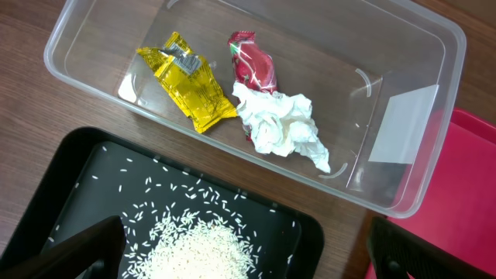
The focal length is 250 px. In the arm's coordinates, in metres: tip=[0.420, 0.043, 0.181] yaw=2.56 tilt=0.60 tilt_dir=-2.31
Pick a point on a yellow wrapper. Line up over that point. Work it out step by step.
Yellow wrapper: at (183, 72)
Where the gripper would land: (228, 193)
Error right in the picture ~ -0.047 m
Error up in the picture ~ 0.113 m
Picture right, in the arm's axes = (cos(yaw), sin(yaw)) = (cos(2.56), sin(2.56)) = (-0.836, 0.549)
Picture up, in the arm's axes = (-sin(yaw), cos(yaw)) = (-0.549, -0.836)
Move = error right * picture right + error up * picture up = -0.047 * (-0.836, 0.549) + 0.113 * (-0.549, -0.836) = (-0.023, -0.120) m
Target = tip + move = (0.420, 0.043) + (-0.023, -0.120) = (0.397, -0.077) m
Distance to move = sqrt((-0.023)**2 + (-0.120)**2) = 0.122 m
Lined up before moving (within 0.02 m)? 0.122 >= 0.02, so no
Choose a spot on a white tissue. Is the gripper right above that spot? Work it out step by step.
White tissue: at (276, 113)
Where the gripper would land: (228, 193)
Error right in the picture ~ 0.042 m
Error up in the picture ~ 0.079 m
Picture right, in the arm's axes = (cos(yaw), sin(yaw)) = (cos(2.56), sin(2.56)) = (-0.836, 0.549)
Picture up, in the arm's axes = (-sin(yaw), cos(yaw)) = (-0.549, -0.836)
Move = error right * picture right + error up * picture up = 0.042 * (-0.836, 0.549) + 0.079 * (-0.549, -0.836) = (-0.078, -0.043) m
Target = tip + move = (0.420, 0.043) + (-0.078, -0.043) = (0.342, 0.000) m
Distance to move = sqrt((-0.078)**2 + (-0.043)**2) = 0.089 m
Lined up (within 0.02 m)? 0.089 >= 0.02, so no
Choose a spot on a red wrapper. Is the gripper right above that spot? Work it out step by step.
Red wrapper: at (252, 61)
Where the gripper would land: (228, 193)
Error right in the picture ~ 0.019 m
Error up in the picture ~ 0.136 m
Picture right, in the arm's axes = (cos(yaw), sin(yaw)) = (cos(2.56), sin(2.56)) = (-0.836, 0.549)
Picture up, in the arm's axes = (-sin(yaw), cos(yaw)) = (-0.549, -0.836)
Move = error right * picture right + error up * picture up = 0.019 * (-0.836, 0.549) + 0.136 * (-0.549, -0.836) = (-0.091, -0.103) m
Target = tip + move = (0.420, 0.043) + (-0.091, -0.103) = (0.329, -0.060) m
Distance to move = sqrt((-0.091)**2 + (-0.103)**2) = 0.137 m
Lined up (within 0.02 m)? 0.137 >= 0.02, so no
